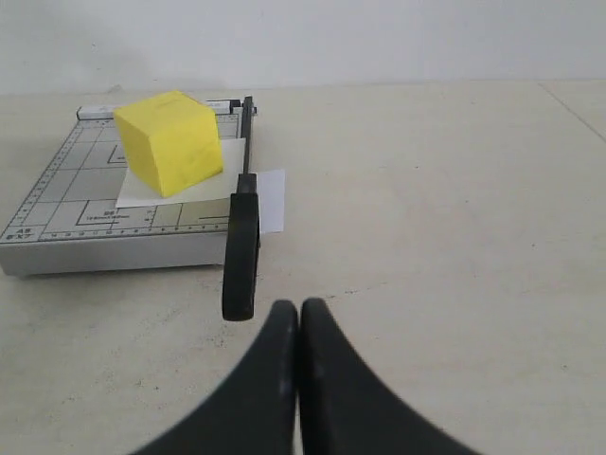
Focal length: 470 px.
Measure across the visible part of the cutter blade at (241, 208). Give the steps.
Real size ≈ 1.9 cm
Edges: (230, 207), (258, 210)
Size in pixels = √((258 − 230)² + (210 − 207)²) = 28 px
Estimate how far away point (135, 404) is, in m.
0.28
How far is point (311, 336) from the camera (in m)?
0.10
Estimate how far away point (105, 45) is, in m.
0.61
